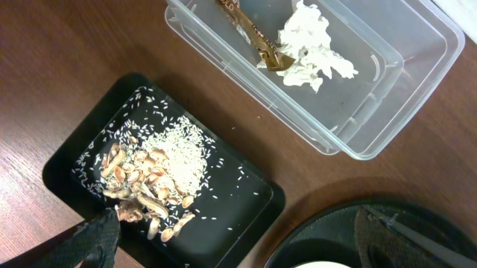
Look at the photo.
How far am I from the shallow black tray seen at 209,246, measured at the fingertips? 11.0 in
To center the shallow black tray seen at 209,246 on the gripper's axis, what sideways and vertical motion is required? left by 1.7 in, then down by 8.7 in
